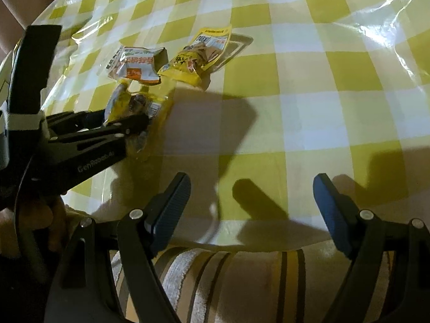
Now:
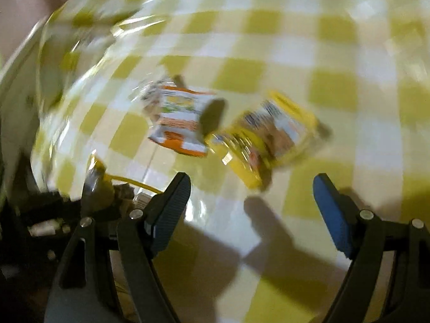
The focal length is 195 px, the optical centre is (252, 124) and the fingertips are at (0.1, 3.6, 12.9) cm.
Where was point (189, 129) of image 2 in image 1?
[146, 62]
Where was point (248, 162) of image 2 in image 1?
[188, 69]
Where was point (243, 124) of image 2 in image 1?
[183, 51]
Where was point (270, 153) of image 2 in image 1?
[203, 59]
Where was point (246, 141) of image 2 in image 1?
[185, 58]
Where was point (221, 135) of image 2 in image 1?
[168, 63]
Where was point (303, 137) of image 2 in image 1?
[227, 44]
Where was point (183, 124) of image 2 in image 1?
[141, 59]
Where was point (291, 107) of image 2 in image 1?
[217, 32]
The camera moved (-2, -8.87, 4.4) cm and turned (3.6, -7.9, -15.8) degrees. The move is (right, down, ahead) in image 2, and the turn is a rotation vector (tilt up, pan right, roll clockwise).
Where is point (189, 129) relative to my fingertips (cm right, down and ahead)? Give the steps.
In image 1: (146, 62)
Lens distortion: too large to triangulate
Estimated depth ≈ 17.5 cm
Right of the camera ≈ -5.9 cm
Down from the camera ≈ 0.5 cm
Offset = (right, down, depth) − fingertips = (-5.9, 0.5, 17.5) − (0.1, 3.6, 12.9) = (-6.0, -3.1, 4.6) cm
Is that point where the fingertips would close? no
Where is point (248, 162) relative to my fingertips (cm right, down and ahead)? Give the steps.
In image 1: (188, 69)
Lens distortion: small
Corrected for the turn = (188, 69) rotated by (-3.6, 7.9, 15.8) degrees = (232, 72)
Shift in y = 72 − 162 = -90 px
Pixels from centre = 72 − 124 = -52 px
Depth = (focal length × move down − pixels from centre × move ahead) ÷ shift = (195 × (-8.87) − (-52) × 4.4) ÷ (-90) = (-1729.65 − (-228.8)) ÷ (-90) = -1500.85 ÷ (-90) = 16.7 cm
Right of the camera = (x − centre x) × depth ÷ focal length = (248 − 252) × 16.7 ÷ 195 = -0.3 cm
Down from the camera = (y − centre y) × depth ÷ focal length = (162 − 124) × 16.7 ÷ 195 = 3.3 cm
Offset = (right, down, depth) − fingertips = (-0.3, 3.3, 16.7) − (0.1, 3.6, 12.9) = (-0.4, -0.3, 3.8) cm
Is that point where the fingertips would close? no
